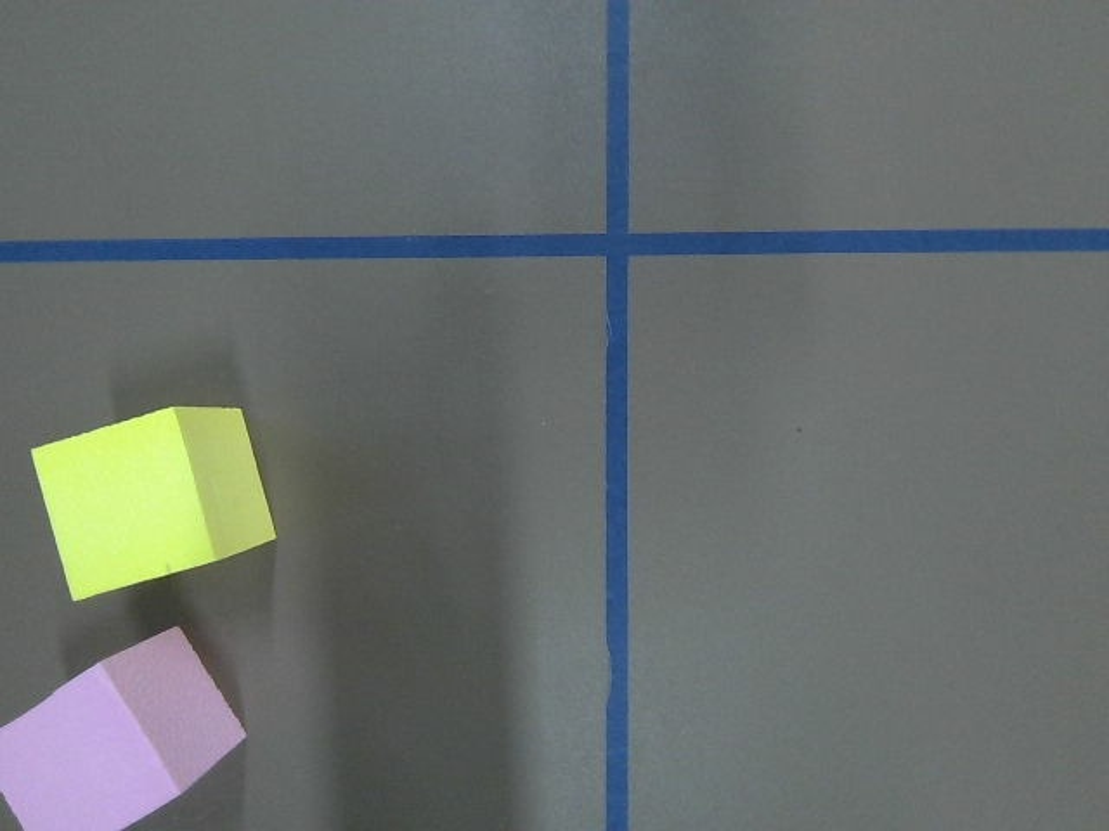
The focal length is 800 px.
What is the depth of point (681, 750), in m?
0.36
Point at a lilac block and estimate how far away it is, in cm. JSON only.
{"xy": [113, 736], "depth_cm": 30.9}
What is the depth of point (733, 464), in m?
0.36
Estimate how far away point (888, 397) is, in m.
0.35
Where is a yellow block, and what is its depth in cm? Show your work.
Position in the image: (153, 499)
Opposite edges: (132, 417), (176, 572)
Apparent span = sqrt((176 - 132)^2 + (572 - 417)^2) = 161 px
Real span: about 6.3 cm
Distance = focal length * real span / apparent span = 800 * 6.3 / 161 = 31.3 cm
